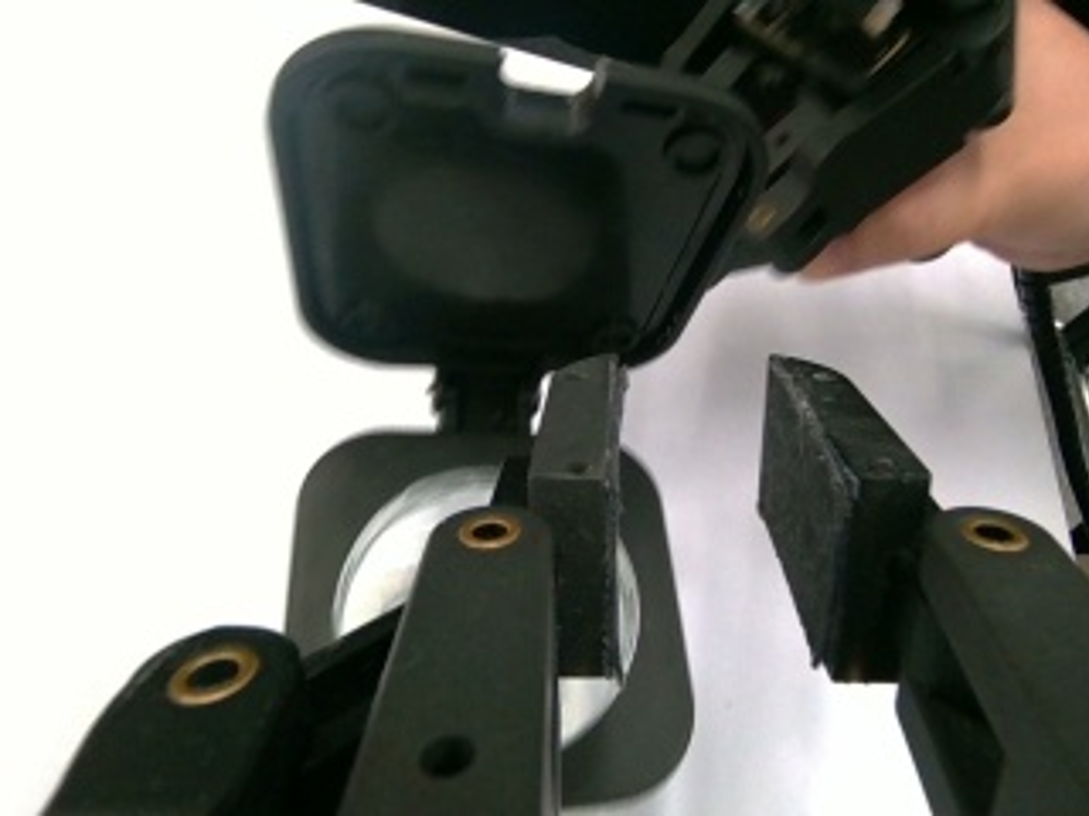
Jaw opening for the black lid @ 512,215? ~72 mm.
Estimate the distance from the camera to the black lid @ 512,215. ~118 mm.
